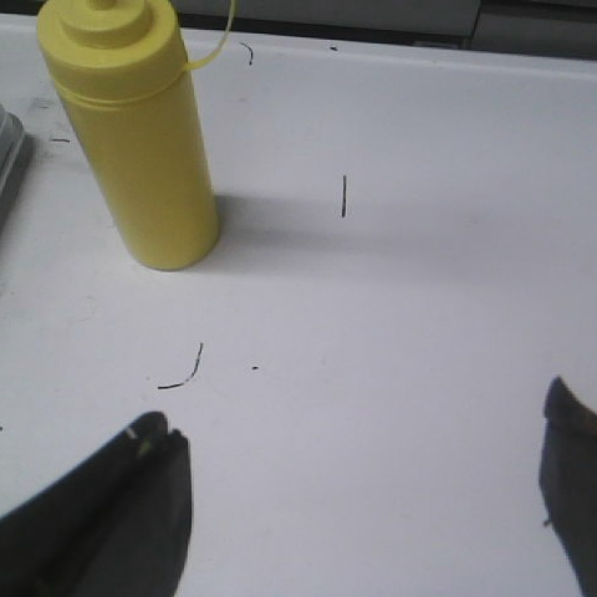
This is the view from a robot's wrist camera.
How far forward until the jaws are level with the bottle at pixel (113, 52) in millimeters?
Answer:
183mm
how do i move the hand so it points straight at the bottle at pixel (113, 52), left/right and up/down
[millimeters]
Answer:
105mm to the left; 71mm up
